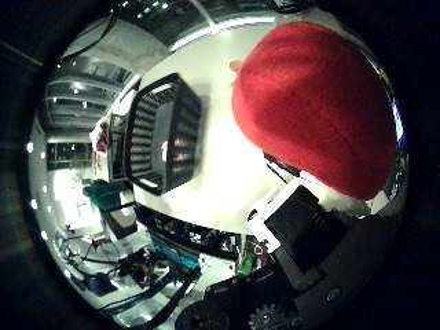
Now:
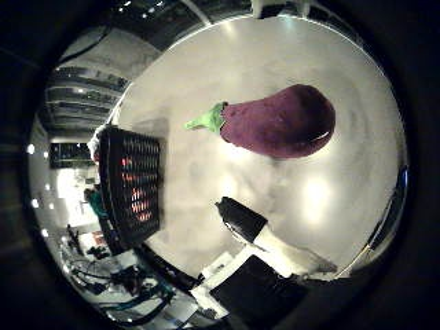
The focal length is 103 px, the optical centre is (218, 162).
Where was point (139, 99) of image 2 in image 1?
hidden
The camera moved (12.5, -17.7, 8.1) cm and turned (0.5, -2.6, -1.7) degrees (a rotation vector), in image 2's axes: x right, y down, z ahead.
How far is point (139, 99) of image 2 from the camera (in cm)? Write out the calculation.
In image 1: hidden, so can't triangulate
Depth by eye ≈ 35.3 cm
